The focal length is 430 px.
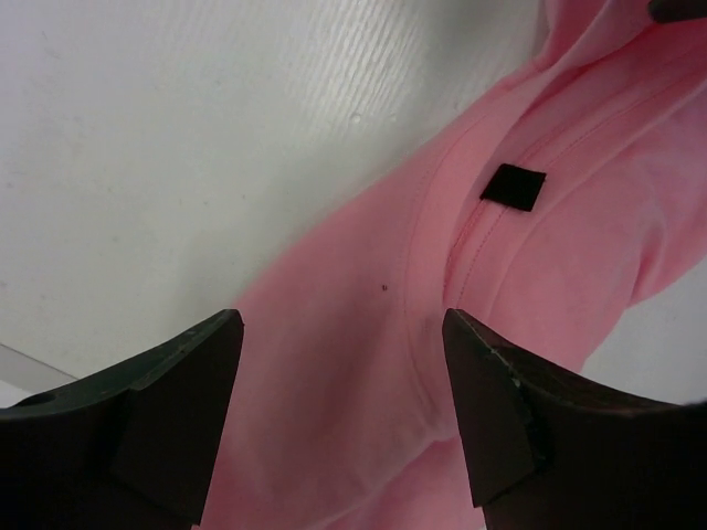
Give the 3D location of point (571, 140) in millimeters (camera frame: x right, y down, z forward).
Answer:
(83, -50, 166)

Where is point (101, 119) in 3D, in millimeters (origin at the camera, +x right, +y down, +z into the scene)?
(-103, -61, 173)

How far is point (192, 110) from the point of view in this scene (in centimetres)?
17.2

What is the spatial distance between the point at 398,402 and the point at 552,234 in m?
0.092

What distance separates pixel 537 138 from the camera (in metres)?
0.167

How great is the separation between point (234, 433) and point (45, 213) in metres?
0.125

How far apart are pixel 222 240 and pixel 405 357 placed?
0.303ft

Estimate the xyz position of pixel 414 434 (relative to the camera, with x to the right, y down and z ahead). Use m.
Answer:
(0.024, 0.067, 0.177)

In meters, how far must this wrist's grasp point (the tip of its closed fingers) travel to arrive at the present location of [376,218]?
0.047

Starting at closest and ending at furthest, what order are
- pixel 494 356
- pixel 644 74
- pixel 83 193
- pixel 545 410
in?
1. pixel 545 410
2. pixel 494 356
3. pixel 644 74
4. pixel 83 193

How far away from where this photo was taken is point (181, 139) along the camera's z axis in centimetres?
17.5

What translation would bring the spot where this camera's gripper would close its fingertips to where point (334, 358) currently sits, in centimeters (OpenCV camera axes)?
(-0.4, 2.1, 3.3)

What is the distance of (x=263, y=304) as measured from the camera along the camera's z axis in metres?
0.184

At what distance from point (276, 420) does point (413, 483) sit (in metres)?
0.068

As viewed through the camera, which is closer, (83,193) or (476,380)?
(476,380)

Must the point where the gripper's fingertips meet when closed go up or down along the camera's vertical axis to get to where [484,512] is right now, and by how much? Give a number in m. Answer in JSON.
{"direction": "down", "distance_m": 0.041}

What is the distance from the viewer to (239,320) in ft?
0.480

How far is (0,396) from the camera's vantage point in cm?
18.5

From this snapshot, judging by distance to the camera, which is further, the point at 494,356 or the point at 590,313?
the point at 590,313

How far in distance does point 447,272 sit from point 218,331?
0.092 m

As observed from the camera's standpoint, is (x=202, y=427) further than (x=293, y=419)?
No

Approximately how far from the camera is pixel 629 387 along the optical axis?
0.689ft

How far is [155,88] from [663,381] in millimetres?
266

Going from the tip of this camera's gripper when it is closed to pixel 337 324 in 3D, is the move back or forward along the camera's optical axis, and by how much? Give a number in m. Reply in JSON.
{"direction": "forward", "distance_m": 0.031}

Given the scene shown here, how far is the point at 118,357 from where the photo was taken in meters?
0.201

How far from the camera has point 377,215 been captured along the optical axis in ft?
0.570

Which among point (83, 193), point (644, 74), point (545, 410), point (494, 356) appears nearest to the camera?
point (545, 410)
